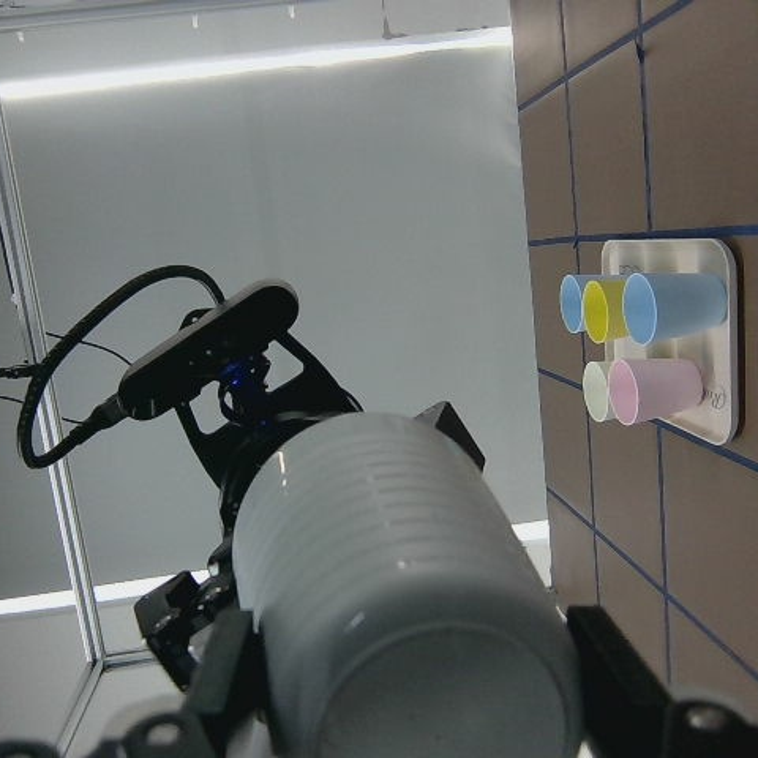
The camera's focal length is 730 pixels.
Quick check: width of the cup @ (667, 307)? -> 2.6 inches
